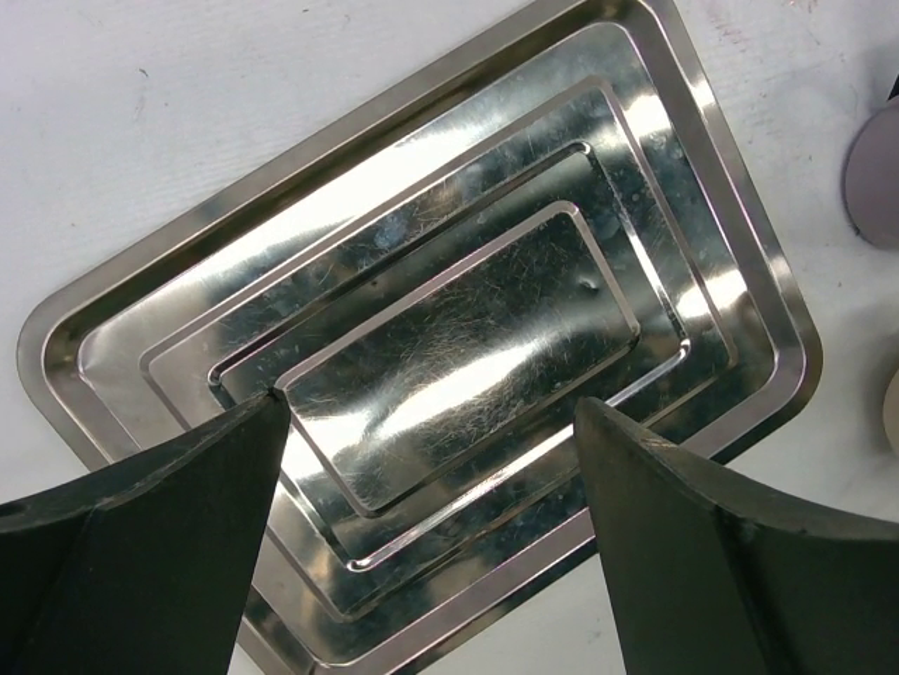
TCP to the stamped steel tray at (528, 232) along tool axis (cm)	14
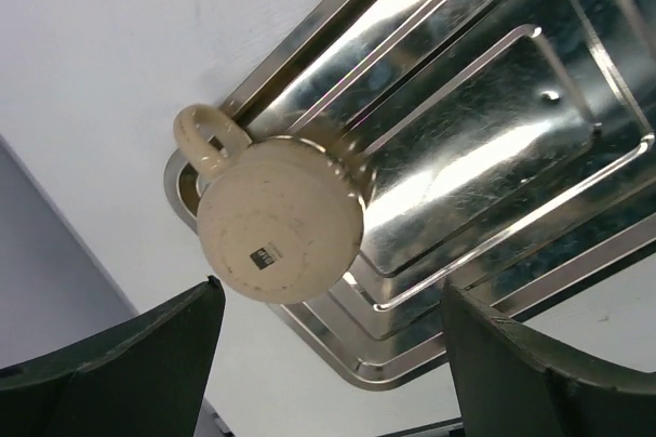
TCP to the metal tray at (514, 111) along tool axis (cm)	15
